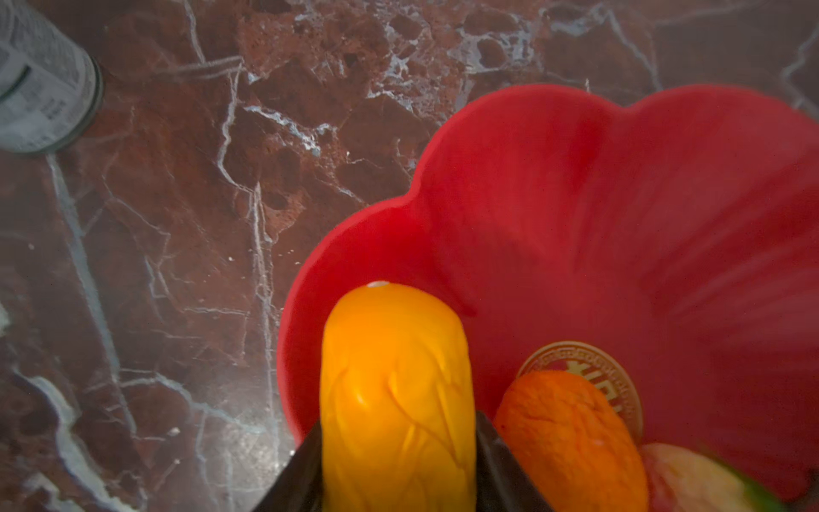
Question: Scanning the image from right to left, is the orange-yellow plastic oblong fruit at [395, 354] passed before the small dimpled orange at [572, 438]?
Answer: No.

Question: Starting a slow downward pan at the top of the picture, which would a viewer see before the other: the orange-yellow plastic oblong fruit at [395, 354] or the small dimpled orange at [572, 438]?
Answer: The orange-yellow plastic oblong fruit.

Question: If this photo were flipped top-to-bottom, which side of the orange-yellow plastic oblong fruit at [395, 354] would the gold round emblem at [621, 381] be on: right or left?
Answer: Right.

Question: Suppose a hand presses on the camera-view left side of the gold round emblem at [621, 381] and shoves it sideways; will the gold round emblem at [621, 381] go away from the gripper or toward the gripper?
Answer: Away from the gripper.

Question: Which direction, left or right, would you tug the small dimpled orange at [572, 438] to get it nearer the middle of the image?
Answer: Left.

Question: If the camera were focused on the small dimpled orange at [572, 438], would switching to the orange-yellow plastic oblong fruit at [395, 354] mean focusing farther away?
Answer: No.

